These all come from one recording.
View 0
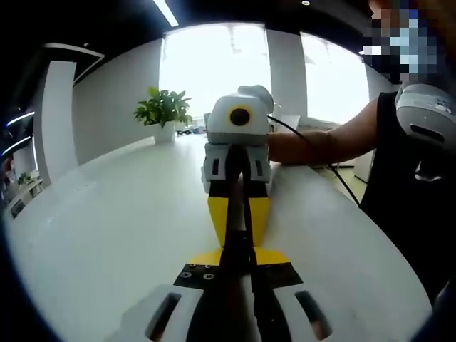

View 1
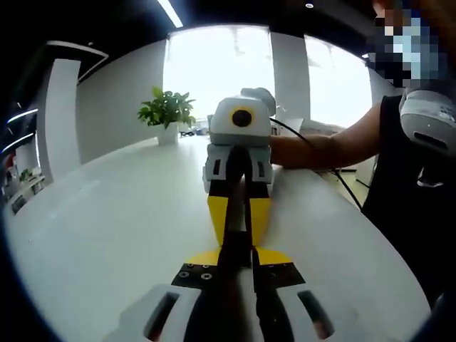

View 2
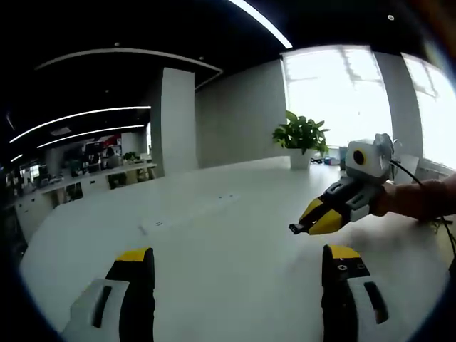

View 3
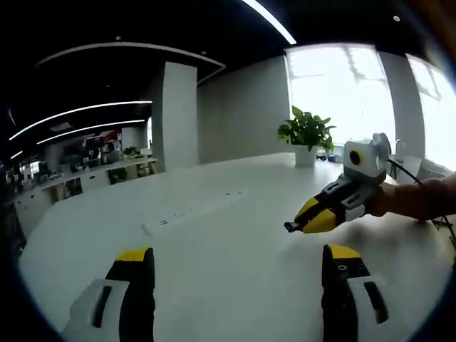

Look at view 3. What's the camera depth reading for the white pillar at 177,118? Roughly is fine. It's about 8ft away.
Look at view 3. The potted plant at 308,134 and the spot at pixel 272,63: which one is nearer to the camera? Should be the potted plant at 308,134.
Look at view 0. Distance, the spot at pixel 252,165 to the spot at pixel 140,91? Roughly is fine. Somewhere around 9ft.
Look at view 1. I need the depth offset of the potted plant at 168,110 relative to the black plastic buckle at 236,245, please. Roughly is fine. The gap is 2ft.
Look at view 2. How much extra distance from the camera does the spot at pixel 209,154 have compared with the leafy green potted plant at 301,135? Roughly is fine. It's 9ft farther away.
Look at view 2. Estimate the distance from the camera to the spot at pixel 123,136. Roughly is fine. About 16ft from the camera.
